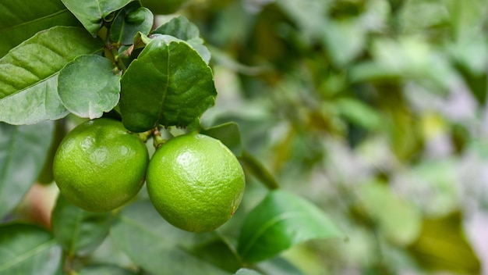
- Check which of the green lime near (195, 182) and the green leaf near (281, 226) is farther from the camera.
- The green leaf is further.
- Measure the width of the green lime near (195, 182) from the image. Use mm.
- roughly 48 mm
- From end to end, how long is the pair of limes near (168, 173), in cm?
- Roughly 9.4 cm at its longest.
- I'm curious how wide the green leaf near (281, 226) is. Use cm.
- About 3.8 cm, judging by the image.
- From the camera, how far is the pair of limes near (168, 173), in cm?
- Around 37.7 cm.
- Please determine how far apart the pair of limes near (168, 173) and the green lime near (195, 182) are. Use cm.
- Close to 1.3 cm.
